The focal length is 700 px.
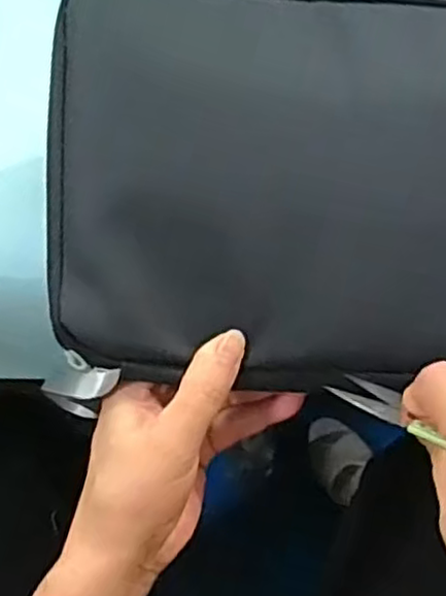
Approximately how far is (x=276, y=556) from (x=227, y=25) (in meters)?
0.843

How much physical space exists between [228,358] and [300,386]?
0.040m

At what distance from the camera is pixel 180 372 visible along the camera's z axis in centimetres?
32.8

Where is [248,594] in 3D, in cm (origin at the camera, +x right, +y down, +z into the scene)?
(3.7, 42.5, 98.5)

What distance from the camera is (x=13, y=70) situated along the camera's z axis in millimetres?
454

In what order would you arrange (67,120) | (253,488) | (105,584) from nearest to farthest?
(105,584)
(67,120)
(253,488)

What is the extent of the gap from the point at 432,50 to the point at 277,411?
210 millimetres

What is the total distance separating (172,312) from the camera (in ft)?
1.075

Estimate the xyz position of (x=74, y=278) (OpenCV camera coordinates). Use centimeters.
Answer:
(-6.9, -0.8, 32.6)

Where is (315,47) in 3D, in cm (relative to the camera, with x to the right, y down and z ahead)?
(4.7, -12.6, 36.0)

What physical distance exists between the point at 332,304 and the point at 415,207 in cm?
7.2

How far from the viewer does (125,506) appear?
30.7 centimetres

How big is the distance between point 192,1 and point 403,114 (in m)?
0.122

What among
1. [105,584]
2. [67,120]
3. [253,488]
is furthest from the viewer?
[253,488]

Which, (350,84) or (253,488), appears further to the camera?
(253,488)

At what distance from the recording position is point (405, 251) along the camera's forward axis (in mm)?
365

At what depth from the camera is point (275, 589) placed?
3.282 feet

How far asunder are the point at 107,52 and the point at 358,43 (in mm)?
130

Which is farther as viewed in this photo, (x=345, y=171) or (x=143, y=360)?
(x=345, y=171)

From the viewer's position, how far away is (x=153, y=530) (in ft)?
1.037

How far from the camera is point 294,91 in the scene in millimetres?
356

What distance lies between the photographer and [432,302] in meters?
0.362
